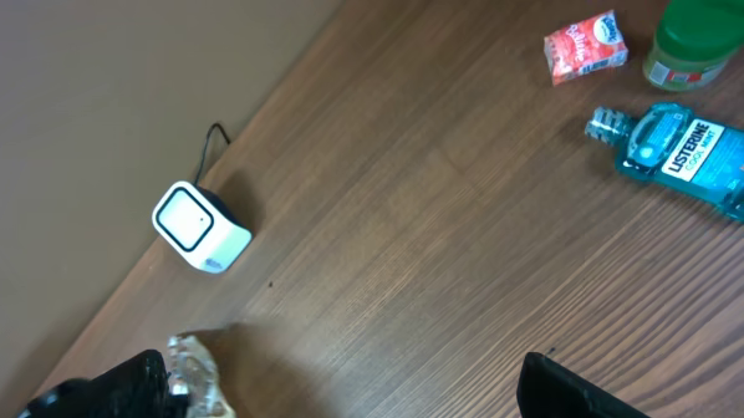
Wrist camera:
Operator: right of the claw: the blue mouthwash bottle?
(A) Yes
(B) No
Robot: A
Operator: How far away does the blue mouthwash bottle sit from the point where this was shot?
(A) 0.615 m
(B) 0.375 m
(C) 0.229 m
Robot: B
